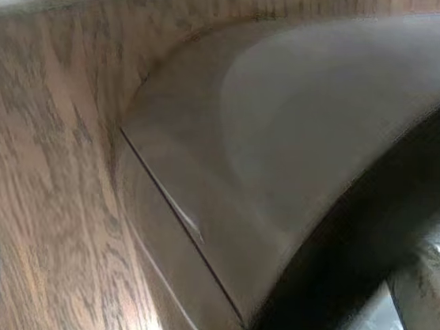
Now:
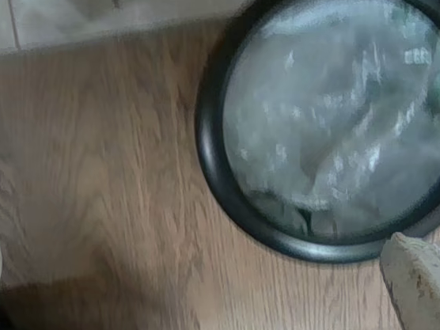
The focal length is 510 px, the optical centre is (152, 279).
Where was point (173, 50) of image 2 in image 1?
[60, 44]
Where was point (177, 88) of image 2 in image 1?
[72, 108]
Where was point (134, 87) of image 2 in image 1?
out of view
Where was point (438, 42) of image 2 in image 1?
out of view
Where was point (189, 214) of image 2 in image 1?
[108, 296]
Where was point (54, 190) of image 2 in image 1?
out of view
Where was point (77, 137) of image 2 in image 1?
out of view
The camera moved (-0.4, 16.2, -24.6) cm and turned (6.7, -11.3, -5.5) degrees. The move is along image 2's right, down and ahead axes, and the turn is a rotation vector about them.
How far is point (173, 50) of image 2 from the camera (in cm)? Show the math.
Same point in image 1: (60, 44)
Lens distortion: small
With the camera's turn undone = (60, 44) rotated by (-6.7, 11.3, 5.5) degrees = (182, 113)
Parallax in y = 113 − 50 = 63 px
Pixels from centre = 113 − 279 = -166 px
Depth = (focal length × move down − pixels from centre × move ahead) / parallax = (510 × 16.2 − (-166) × (-24.6)) / 63 = (8262 − 4083.6) / 63 = 4178.4 / 63 = 66.3 cm
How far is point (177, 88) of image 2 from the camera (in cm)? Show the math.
Same point in image 1: (72, 108)
Lens distortion: small
With the camera's turn undone = (72, 108) rotated by (-6.7, 11.3, 5.5) degrees = (187, 171)
Parallax in y = 171 − 88 = 83 px
Pixels from centre = 171 − 279 = -108 px
Depth = (focal length × move down − pixels from centre × move ahead) / parallax = (510 × 16.2 − (-108) × (-24.6)) / 83 = (8262 − 2656.8) / 83 = 5605.2 / 83 = 67.5 cm
